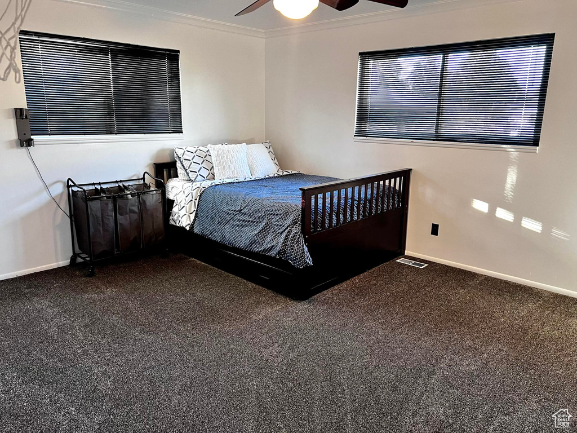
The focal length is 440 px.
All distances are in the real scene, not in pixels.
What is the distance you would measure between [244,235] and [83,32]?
2103mm

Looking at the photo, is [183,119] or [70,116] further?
[183,119]

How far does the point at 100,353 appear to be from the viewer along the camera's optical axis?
243cm

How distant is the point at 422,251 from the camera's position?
4062 mm

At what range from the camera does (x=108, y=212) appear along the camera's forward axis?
142 inches

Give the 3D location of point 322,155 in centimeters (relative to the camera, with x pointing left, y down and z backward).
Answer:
(-35, -64, -463)

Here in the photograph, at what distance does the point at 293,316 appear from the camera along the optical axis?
2.90 meters

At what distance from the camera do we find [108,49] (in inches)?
149

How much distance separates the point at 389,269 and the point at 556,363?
1.55m

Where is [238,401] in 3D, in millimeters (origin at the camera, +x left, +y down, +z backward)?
(228, 842, -2027)

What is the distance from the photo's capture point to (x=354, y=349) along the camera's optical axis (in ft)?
8.19

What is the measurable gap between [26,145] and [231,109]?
2.06 metres

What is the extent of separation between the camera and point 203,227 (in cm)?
384

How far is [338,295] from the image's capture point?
10.6 feet

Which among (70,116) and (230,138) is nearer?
(70,116)

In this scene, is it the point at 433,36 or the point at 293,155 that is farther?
the point at 293,155

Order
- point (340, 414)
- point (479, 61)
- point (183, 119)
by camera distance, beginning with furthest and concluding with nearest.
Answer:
point (183, 119) → point (479, 61) → point (340, 414)

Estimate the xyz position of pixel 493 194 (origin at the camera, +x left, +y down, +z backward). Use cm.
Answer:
(-162, -17, -352)

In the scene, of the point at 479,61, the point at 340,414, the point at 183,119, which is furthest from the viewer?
the point at 183,119

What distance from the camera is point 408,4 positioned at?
11.9 feet

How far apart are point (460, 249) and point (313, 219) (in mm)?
1474

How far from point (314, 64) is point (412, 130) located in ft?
4.21

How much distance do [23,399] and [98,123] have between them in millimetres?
2469
